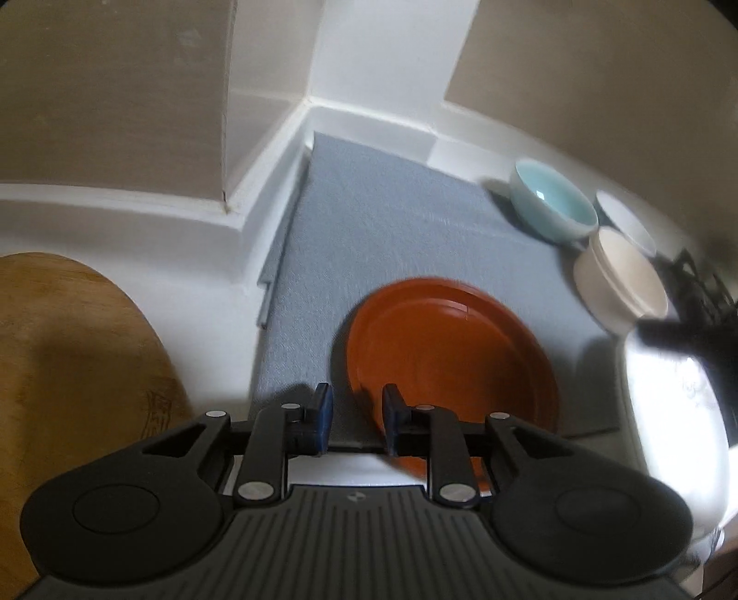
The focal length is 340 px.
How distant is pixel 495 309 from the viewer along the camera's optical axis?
215 millimetres

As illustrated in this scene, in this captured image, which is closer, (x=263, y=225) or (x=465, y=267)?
(x=263, y=225)

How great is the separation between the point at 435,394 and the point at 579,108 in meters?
0.54

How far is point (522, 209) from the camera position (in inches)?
13.08

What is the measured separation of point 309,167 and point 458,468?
10.99 inches

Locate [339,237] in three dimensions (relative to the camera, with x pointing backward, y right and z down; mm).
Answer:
(-247, -16, -50)

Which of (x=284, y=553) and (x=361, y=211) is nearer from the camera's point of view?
(x=284, y=553)

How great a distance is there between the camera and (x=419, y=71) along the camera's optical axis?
0.966ft

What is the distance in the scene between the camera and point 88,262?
18.8 centimetres

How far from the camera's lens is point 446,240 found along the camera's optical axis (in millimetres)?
288

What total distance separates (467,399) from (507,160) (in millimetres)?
453

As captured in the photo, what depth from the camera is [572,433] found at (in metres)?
0.20

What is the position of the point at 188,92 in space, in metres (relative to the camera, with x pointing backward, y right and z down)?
(-0.126, -0.083, -0.104)

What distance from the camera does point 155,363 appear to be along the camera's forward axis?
0.15m

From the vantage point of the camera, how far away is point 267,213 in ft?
0.77

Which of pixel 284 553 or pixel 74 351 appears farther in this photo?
pixel 74 351

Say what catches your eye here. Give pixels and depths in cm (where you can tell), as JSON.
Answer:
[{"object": "orange-red plate", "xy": [450, 356], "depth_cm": 19.9}, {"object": "raised white ledge", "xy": [277, 153], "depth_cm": 23.4}, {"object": "grey mat", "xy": [392, 240], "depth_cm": 26.5}, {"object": "wooden board", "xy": [69, 369]}]

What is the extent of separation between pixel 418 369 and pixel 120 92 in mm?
228
